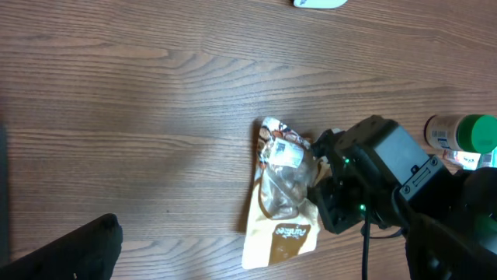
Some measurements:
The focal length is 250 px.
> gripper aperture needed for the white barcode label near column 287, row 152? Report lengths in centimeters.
roughly 4 cm
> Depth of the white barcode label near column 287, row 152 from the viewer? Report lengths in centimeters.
roughly 39 cm
